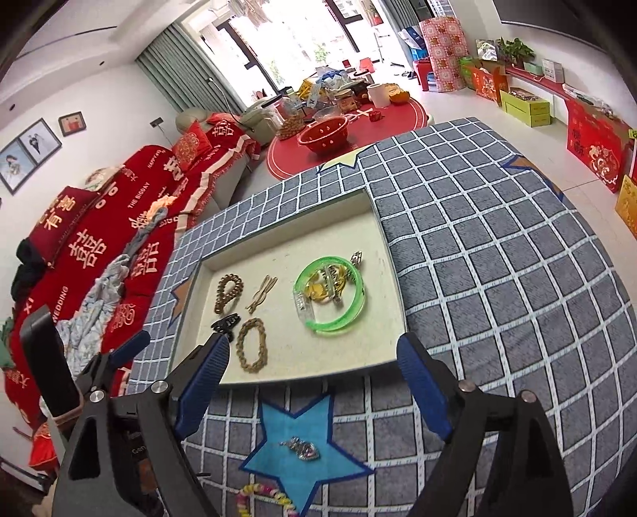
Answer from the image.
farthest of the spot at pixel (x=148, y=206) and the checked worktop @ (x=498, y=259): The spot at pixel (x=148, y=206)
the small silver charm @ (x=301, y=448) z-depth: 17.3cm
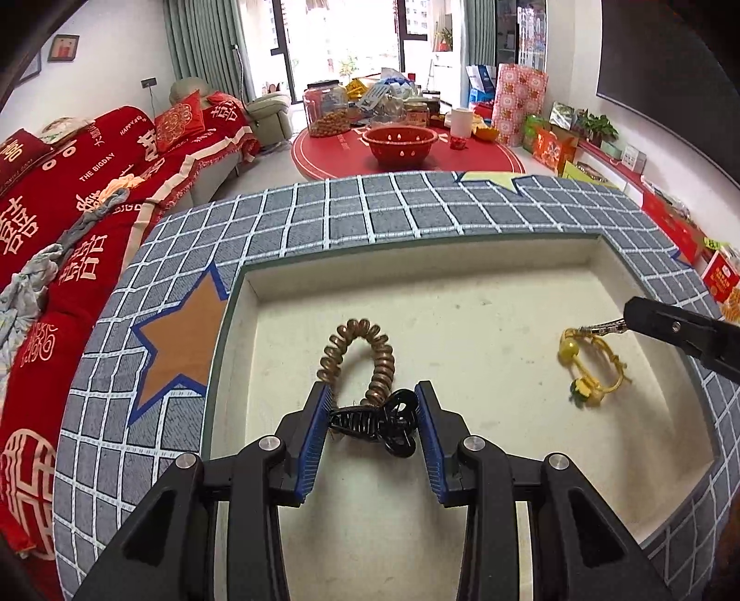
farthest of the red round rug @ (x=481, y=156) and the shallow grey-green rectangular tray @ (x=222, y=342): The red round rug
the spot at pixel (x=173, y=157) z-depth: 100.6cm
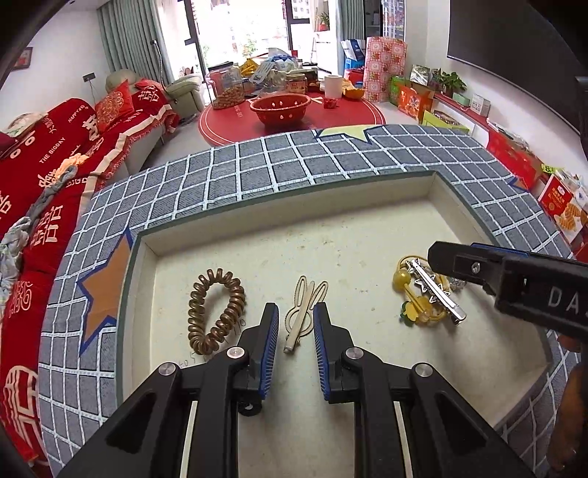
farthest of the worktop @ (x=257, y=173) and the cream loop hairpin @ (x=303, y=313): The worktop
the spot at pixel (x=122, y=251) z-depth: 20.2cm
